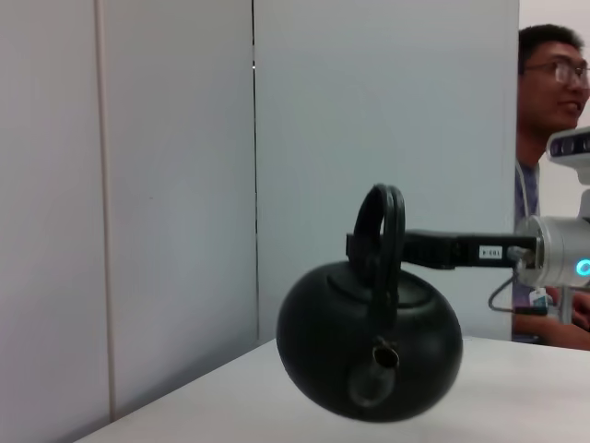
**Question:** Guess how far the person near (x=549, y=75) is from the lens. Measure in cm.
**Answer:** About 94.8 centimeters.

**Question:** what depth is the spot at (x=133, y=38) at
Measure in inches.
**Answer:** Approximately 23.2 inches.

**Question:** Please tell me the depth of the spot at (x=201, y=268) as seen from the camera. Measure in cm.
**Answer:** Estimated at 73.5 centimeters.

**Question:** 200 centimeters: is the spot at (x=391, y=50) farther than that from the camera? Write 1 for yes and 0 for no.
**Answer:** 0

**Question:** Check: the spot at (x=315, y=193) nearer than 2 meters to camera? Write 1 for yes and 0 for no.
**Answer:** 1

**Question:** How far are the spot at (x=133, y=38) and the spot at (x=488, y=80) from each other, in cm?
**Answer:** It's about 46.5 centimeters.

